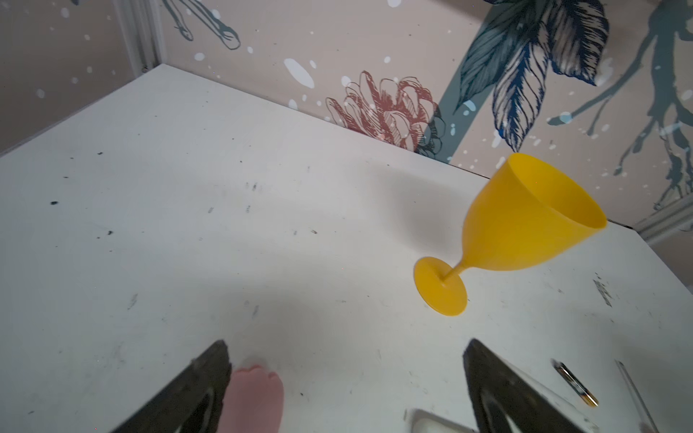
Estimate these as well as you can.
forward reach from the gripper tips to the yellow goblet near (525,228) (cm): 10.0
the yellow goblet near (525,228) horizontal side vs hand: right
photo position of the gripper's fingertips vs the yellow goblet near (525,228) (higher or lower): lower
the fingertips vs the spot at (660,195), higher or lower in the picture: lower
